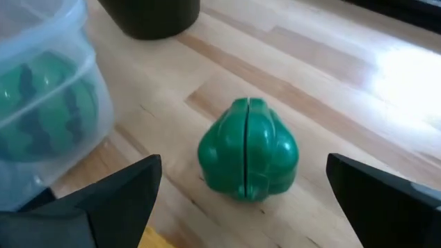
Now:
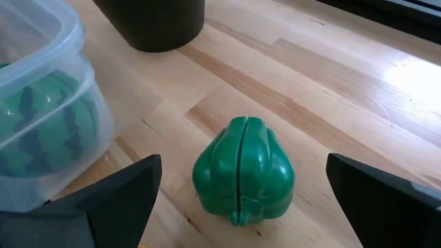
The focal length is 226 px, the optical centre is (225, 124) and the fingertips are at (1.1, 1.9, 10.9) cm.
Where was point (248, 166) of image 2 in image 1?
[255, 141]
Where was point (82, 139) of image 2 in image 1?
[83, 123]
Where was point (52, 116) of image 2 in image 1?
[52, 96]
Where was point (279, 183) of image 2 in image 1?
[285, 158]
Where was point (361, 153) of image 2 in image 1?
[359, 133]
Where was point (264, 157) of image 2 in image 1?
[270, 133]
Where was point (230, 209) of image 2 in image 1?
[237, 184]
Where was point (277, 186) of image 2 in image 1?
[283, 161]
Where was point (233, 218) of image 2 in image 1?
[240, 193]
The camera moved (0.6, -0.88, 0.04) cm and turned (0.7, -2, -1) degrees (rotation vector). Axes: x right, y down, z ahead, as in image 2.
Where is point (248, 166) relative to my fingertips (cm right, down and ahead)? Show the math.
Match in image 1: (255, 141)
Lens distortion: small
Without the rotation = (255, 141) rotated by (-0.7, 2, 1) degrees = (263, 144)
Disparity in y = 144 - 166 = -22 px
Pixels from centre = 144 - 124 = 20 px
Depth = (focal length * move down - pixels from centre * move ahead) / disparity = (226 * (-0.88) - 20 * 0.04) / (-22) = (-198.88 - 0.8) / (-22) = -199.68 / (-22) = 9.1 cm
Right of the camera = (x - centre x) * depth / focal length = (248 - 225) * 9.1 / 226 = 0.9 cm
Down from the camera = (y - centre y) * depth / focal length = (166 - 124) * 9.1 / 226 = 1.7 cm
Offset = (right, down, depth) - fingertips = (0.9, 1.7, 9.1) - (1.1, 1.9, 10.9) = (-0.2, -0.2, -1.8) cm
Would the fingertips close on that exact spot? yes
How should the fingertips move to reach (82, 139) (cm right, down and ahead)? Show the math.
Match in image 1: (83, 123)
Lens distortion: small
Without the rotation = (83, 123) rotated by (-0.7, 2, 1) degrees = (94, 123)
Disparity in y = 123 - 139 = -16 px
Pixels from centre = 123 - 124 = -1 px
Depth = (focal length * move down - pixels from centre * move ahead) / disparity = (226 * (-0.88) - (-1) * 0.04) / (-16) = (-198.88 - (-0.04)) / (-16) = -198.84 / (-16) = 12.4 cm
Right of the camera ≈ -8.0 cm
Down from the camera ≈ 0.8 cm
Offset = (right, down, depth) - fingertips = (-8.0, 0.8, 12.4) - (1.1, 1.9, 10.9) = (-9.1, -1.1, 1.5) cm
Would the fingertips close on that exact spot? no
